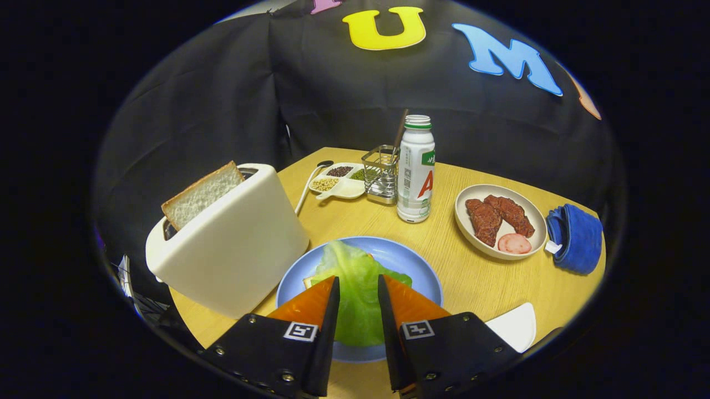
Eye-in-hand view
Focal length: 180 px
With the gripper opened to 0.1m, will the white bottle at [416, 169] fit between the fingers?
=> Yep.
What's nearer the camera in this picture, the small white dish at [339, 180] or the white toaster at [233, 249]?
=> white toaster
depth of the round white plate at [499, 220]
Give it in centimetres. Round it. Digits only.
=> 25
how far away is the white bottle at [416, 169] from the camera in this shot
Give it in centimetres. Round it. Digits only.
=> 25
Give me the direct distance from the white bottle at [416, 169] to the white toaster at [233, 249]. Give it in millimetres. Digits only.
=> 264
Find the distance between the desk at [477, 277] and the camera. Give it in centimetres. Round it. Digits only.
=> 21
